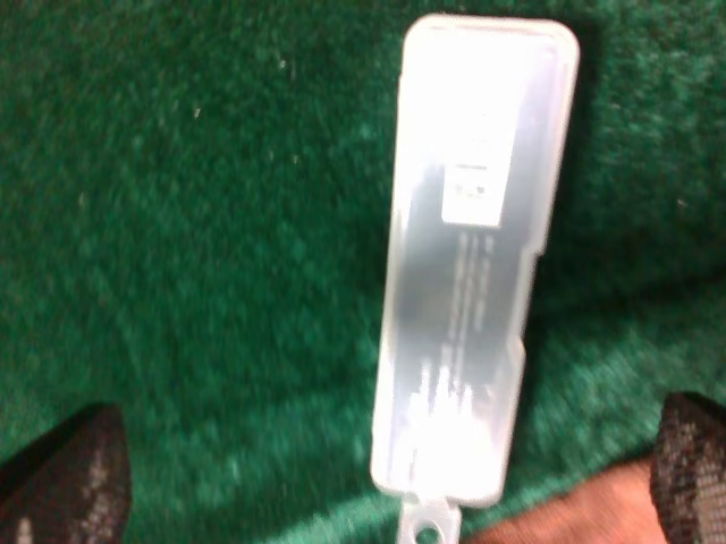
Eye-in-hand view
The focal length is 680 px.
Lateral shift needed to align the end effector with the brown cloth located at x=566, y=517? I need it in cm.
Roughly 5.3 cm right.

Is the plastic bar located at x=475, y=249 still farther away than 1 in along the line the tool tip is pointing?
Yes.

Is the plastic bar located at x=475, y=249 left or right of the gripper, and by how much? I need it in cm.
2.2 cm right to line up with the plastic bar located at x=475, y=249.

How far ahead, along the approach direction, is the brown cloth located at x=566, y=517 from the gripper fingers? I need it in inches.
I'd say 2.1 in.

